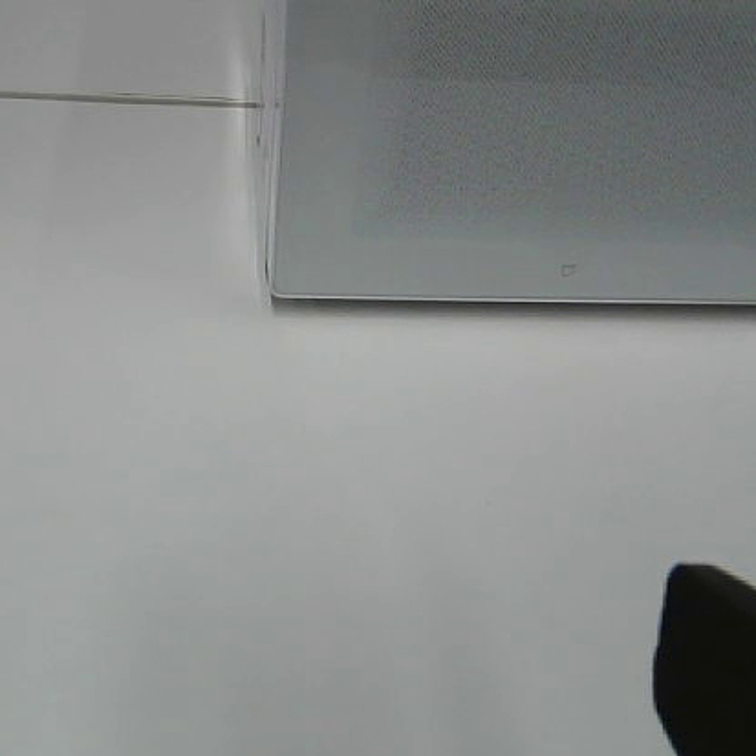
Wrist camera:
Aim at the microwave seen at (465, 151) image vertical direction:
Up
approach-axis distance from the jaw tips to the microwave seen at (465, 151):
36 cm
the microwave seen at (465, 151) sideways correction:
Right by 9 cm
